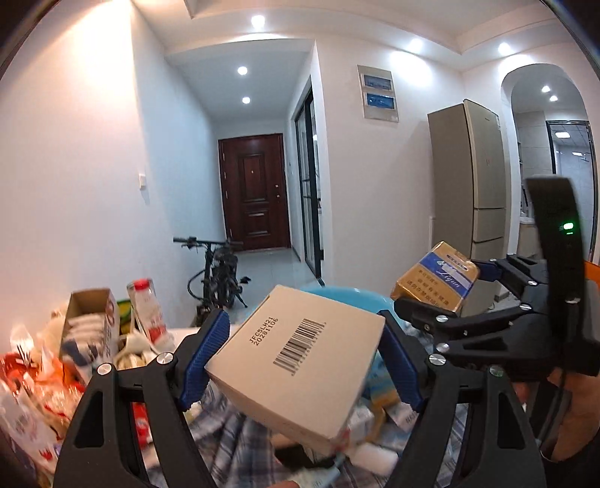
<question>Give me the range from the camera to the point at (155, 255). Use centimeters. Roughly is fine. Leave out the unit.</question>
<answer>131</answer>
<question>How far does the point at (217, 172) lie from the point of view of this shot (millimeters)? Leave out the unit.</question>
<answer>3600</answer>
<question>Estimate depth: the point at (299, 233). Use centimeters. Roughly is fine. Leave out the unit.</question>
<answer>364</answer>
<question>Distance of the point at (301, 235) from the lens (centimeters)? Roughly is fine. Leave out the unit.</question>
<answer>355</answer>
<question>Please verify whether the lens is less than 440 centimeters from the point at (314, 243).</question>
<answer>Yep.</answer>
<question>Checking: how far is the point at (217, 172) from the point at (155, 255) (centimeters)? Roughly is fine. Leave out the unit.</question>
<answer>270</answer>
